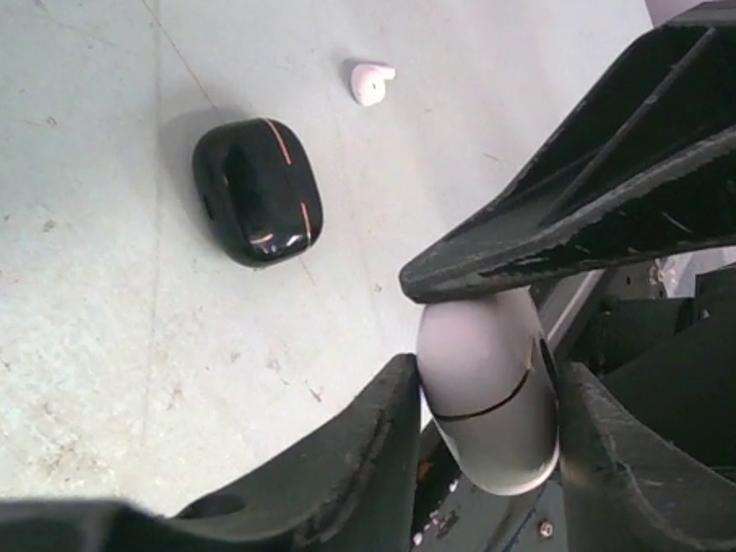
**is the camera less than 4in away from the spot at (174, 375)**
no

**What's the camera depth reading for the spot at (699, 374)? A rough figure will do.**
6in

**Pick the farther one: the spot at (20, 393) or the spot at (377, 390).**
the spot at (20, 393)

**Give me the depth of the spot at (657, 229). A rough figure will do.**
4in

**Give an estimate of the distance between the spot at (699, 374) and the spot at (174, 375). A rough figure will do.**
7in

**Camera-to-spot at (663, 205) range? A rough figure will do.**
4in

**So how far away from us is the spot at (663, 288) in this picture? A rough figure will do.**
19in

